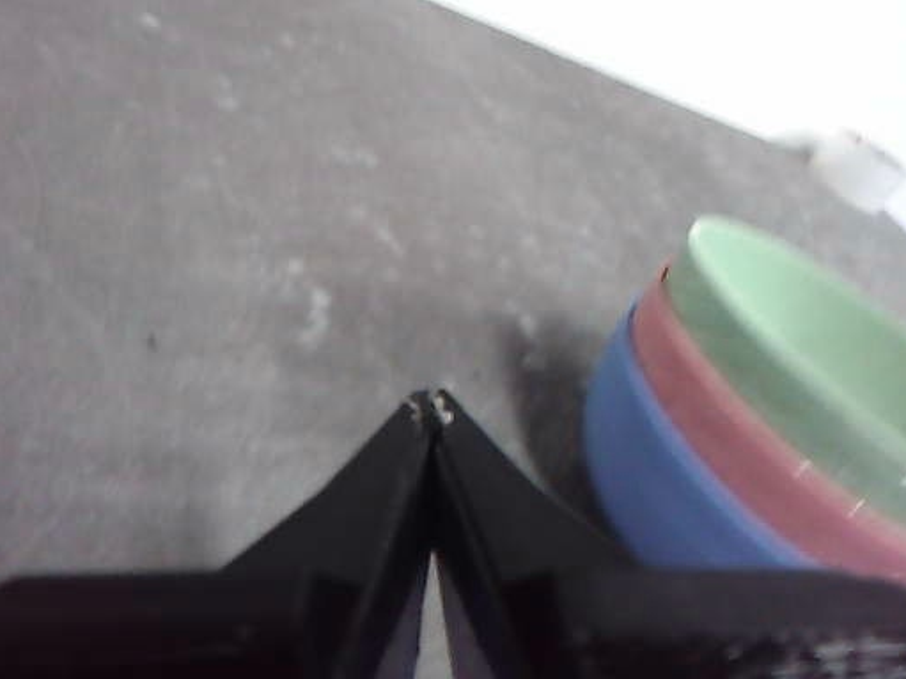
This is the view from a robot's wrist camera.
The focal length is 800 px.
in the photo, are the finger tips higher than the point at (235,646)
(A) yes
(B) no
(A) yes
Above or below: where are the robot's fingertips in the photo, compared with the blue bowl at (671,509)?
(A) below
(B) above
(B) above
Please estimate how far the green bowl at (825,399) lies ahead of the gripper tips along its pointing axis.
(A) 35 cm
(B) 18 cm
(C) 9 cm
(C) 9 cm
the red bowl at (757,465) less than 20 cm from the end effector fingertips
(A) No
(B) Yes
(B) Yes
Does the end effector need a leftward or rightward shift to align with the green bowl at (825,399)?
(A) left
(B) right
(B) right
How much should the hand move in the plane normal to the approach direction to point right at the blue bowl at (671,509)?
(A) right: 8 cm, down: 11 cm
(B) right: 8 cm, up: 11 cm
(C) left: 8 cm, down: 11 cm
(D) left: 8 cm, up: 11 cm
(A) right: 8 cm, down: 11 cm
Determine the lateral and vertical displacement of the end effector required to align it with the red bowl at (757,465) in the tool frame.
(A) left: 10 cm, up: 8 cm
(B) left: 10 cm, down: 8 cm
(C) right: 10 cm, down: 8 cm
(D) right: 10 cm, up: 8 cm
(C) right: 10 cm, down: 8 cm
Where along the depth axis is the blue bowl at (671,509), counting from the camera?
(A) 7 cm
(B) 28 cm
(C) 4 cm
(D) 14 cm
(B) 28 cm
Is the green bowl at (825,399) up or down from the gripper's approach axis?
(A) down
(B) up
(A) down
